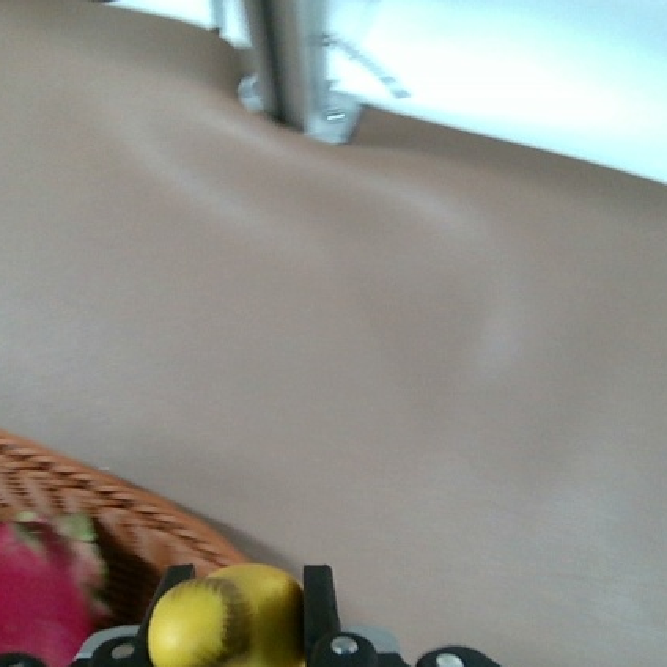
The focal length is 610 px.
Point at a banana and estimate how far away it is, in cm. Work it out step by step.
Pixel: (230, 648)
Edge pixels: (150, 658), (243, 596)
Apparent size = √((243 - 150)² + (658 - 596)²) = 112 px
Real size ≈ 2.1 cm
Depth = focal length × real size / apparent size = 610 × 2.1 / 112 = 11.4 cm
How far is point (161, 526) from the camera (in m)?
0.297
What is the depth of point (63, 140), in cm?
42.1
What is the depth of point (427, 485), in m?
0.351
